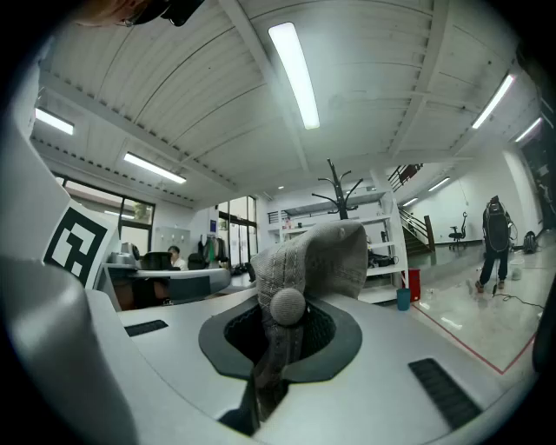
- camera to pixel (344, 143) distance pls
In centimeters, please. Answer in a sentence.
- Pixel (344, 143) lies at roughly 207.1 centimeters from the camera.
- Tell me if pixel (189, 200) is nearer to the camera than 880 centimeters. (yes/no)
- Yes
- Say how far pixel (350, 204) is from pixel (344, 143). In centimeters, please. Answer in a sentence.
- Pixel (350, 204) and pixel (344, 143) are 114.3 centimeters apart.
